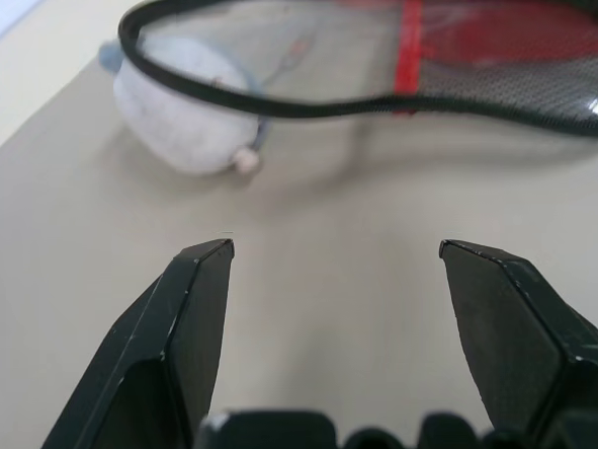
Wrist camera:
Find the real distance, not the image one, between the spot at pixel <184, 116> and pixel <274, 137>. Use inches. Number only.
2.2
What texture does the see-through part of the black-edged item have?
A fine mesh
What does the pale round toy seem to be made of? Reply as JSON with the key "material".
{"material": "soft plush fabric"}
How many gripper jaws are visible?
There are two gripper jaws visible.
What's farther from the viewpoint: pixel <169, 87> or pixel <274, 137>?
pixel <274, 137>
